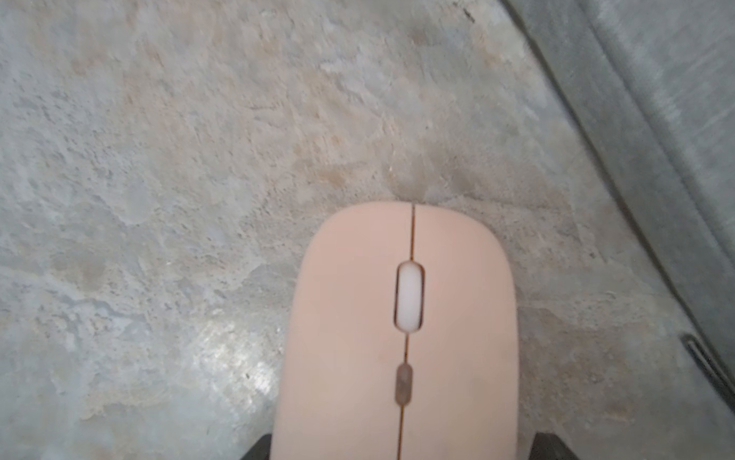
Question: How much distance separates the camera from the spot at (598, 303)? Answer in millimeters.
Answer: 102 mm.

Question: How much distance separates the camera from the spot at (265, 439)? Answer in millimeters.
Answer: 91 mm.

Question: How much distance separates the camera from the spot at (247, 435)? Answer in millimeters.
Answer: 106 mm.

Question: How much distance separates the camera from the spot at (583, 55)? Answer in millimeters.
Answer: 90 mm.

